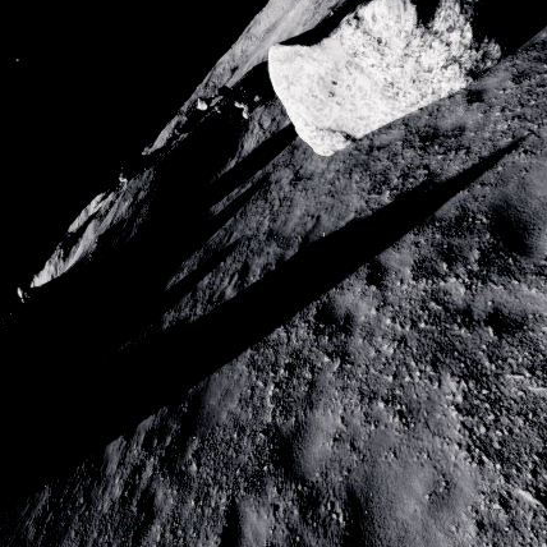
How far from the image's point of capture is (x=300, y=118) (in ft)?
33.5

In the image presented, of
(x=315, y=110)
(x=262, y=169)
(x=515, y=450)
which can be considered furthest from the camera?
(x=262, y=169)

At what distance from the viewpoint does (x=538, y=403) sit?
3.40 meters

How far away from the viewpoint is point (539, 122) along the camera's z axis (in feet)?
19.2

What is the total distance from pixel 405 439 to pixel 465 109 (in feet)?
20.5

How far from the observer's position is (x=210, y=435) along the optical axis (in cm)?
647

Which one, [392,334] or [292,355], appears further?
[292,355]

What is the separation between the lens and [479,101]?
738 cm

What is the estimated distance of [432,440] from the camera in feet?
12.7

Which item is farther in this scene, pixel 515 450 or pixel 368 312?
pixel 368 312

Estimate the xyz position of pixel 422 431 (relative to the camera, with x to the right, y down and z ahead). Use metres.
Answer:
(1.55, 1.64, 4.00)

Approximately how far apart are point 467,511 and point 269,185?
1079 centimetres

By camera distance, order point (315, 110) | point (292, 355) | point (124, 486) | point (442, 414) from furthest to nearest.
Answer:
point (315, 110), point (124, 486), point (292, 355), point (442, 414)

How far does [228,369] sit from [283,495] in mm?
2968

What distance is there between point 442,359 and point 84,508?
284 inches

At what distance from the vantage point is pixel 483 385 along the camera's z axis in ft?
12.7

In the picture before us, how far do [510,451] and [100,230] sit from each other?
25.3 meters

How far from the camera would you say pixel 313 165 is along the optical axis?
1120 centimetres

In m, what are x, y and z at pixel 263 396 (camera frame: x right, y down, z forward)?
(-0.14, 1.93, 6.22)

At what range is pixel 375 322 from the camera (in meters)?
5.55

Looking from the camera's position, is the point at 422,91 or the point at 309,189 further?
the point at 309,189

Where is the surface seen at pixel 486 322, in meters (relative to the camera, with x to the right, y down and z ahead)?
(2.35, 0.55, 4.31)

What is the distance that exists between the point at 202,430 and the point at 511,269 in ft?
17.1
